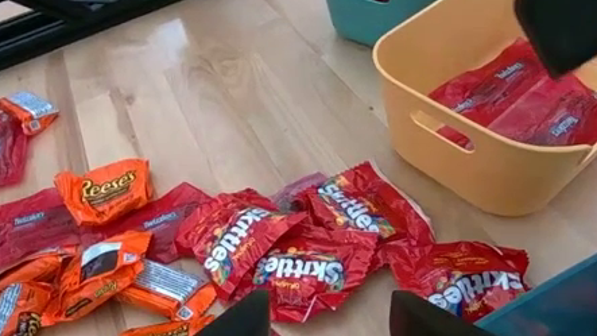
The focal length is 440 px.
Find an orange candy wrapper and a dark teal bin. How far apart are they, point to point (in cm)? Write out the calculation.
Orange candy wrapper: at (103, 193), depth ≈ 33.4 cm
Dark teal bin: at (365, 15), depth ≈ 37.9 cm
Offset in the image plane ≈ 26.2 cm
Depth offset = 37.9 − 33.4 = 4.5 cm
Straight-line distance = √(offset in the image plane² + depth offset²) = √(26.2² + 4.5²) = 26.6 cm
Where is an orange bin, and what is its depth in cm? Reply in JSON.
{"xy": [507, 176], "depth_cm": 24.4}
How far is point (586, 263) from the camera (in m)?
0.182
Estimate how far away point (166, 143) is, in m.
0.383
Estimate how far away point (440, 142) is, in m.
0.266
